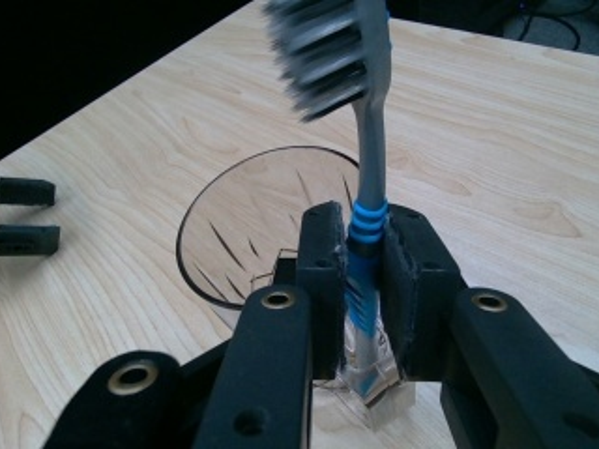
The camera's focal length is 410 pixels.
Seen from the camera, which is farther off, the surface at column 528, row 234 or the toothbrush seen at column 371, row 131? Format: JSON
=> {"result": "surface at column 528, row 234"}
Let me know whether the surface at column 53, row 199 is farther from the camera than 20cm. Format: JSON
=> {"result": true}
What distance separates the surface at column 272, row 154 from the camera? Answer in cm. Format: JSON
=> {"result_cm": 17.3}
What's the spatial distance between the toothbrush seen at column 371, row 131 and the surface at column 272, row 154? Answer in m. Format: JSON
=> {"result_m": 0.093}
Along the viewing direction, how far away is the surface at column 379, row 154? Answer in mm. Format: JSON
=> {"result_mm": 87}
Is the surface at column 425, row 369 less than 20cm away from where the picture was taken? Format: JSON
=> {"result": true}
